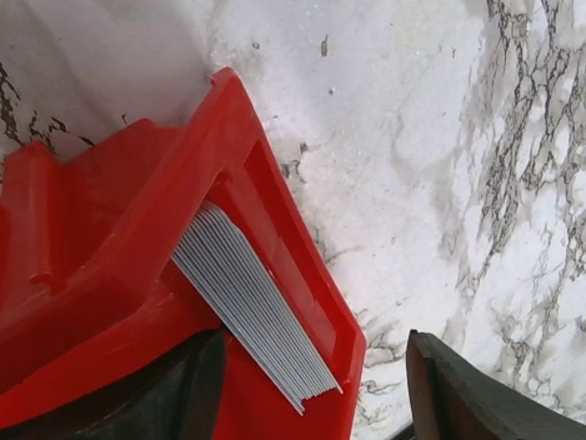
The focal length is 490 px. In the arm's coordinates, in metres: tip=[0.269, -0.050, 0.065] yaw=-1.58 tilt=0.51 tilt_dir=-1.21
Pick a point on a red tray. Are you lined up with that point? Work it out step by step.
Red tray: at (61, 293)
Going straight down, the gripper lands at: (307, 331)
Offset right in the image ≈ -0.054 m
Offset up in the image ≈ 0.059 m
Image right, in the arm's axes = (cos(yaw), sin(yaw)) = (cos(-1.58), sin(-1.58)) = (-0.009, -1.000)
Image up, in the arm's axes = (-sin(yaw), cos(yaw)) = (1.000, -0.009)
Move = offset right * image right + offset up * image up = -0.054 * (-0.009, -1.000) + 0.059 * (1.000, -0.009) = (0.059, 0.053) m
Target = tip + move = (0.269, -0.050) + (0.059, 0.053) = (0.328, 0.003) m
Length of the move = sqrt(0.059^2 + 0.053^2) = 0.079 m
Lined up (within 0.02 m)? 0.079 >= 0.02, so no
